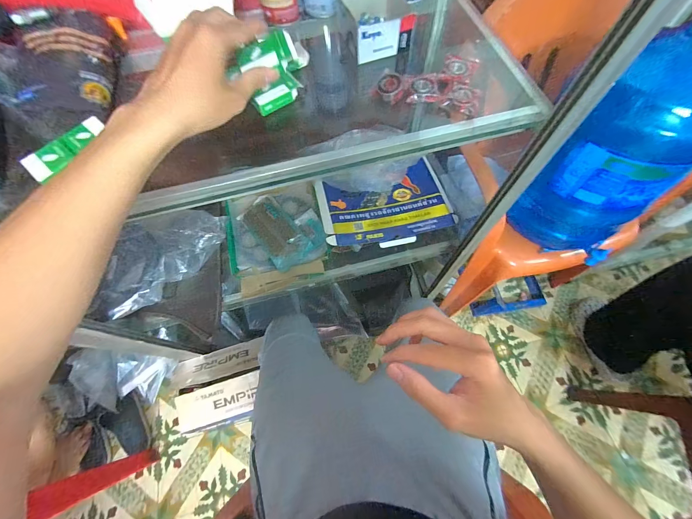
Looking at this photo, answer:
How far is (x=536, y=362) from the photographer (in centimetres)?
96.8

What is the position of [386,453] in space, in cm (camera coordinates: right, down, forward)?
(6.4, 30.1, 45.2)

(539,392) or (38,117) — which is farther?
(539,392)

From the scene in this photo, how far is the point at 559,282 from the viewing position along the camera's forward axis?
3.316ft

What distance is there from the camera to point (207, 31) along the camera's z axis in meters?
0.260

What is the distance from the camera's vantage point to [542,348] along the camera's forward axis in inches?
38.56

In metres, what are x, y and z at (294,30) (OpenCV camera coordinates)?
(-0.083, -0.370, 0.470)

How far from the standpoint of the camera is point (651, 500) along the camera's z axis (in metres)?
0.779

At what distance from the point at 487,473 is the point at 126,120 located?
61.6 centimetres

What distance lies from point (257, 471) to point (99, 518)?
2.584 feet

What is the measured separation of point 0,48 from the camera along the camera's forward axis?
1.209ft

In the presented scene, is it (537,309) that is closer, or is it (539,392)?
(539,392)

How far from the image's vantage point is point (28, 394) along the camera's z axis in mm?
197

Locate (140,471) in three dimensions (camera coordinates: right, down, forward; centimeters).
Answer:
(-62.1, 64.1, 88.0)

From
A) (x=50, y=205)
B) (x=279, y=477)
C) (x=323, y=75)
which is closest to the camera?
(x=50, y=205)

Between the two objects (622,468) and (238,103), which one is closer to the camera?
(238,103)

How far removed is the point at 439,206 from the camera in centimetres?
66.6

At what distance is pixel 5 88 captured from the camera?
362mm

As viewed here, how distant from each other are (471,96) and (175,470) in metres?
1.192

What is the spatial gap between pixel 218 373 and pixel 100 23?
764 mm

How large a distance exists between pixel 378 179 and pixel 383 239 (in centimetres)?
13.9

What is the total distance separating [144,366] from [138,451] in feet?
0.900

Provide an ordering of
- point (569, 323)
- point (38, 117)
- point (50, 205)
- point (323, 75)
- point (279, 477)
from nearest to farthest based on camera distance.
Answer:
point (50, 205) → point (38, 117) → point (279, 477) → point (323, 75) → point (569, 323)
